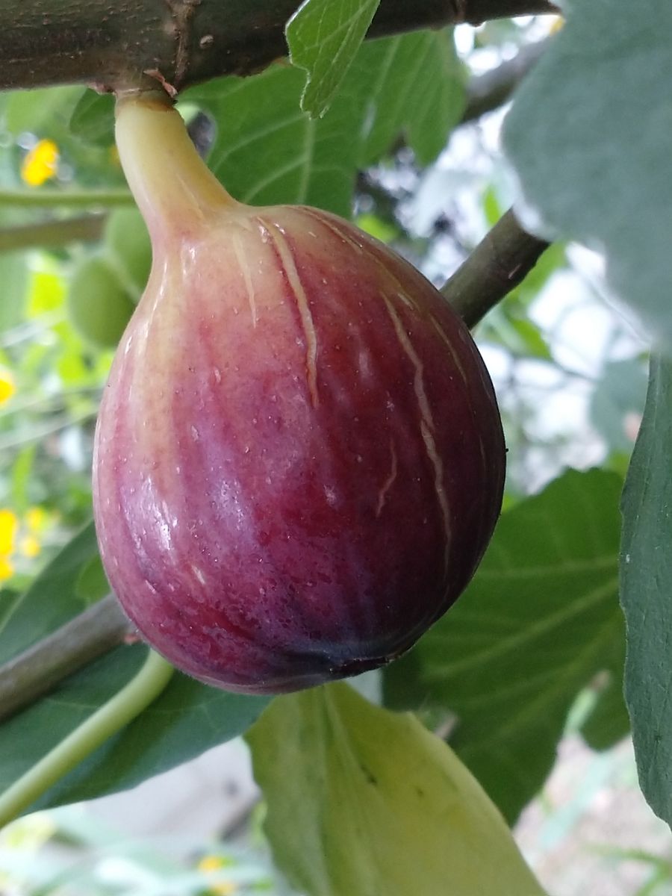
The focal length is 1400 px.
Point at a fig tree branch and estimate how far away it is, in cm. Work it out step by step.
Position in the image: (493, 269)
Opposite edges: (457, 312), (526, 230)
Size in pixels = √((526 - 457)² + (312 - 230)²) = 107 px
Physical size ≈ 1.4 cm
Depth = focal length × physical size / size in pixels = 1400 × 1.4 / 107 = 18.3 cm
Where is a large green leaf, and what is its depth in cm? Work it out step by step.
Position in the image: (524, 637)
Opposite edges: (467, 766), (596, 470)
Size in pixels = √((596 - 467)² + (766 - 470)²) = 323 px
Physical size ≈ 5.8 cm
Depth = focal length × physical size / size in pixels = 1400 × 5.8 / 323 = 25.1 cm
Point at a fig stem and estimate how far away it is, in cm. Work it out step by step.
Position in the image: (164, 166)
Opposite edges: (128, 92), (194, 223)
Size in pixels = √((194 - 128)² + (223 - 92)²) = 147 px
Physical size ≈ 1.6 cm
Depth = focal length × physical size / size in pixels = 1400 × 1.6 / 147 = 15.2 cm
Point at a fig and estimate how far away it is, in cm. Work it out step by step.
Position in the image: (282, 435)
Opposite edges: (157, 99), (340, 673)
Size in pixels = √((340 - 157)² + (673 - 99)²) = 602 px
Physical size ≈ 6.2 cm
Depth = focal length × physical size / size in pixels = 1400 × 6.2 / 602 = 14.4 cm
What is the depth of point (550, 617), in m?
0.254
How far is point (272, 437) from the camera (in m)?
0.139
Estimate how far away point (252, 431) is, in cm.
13.9
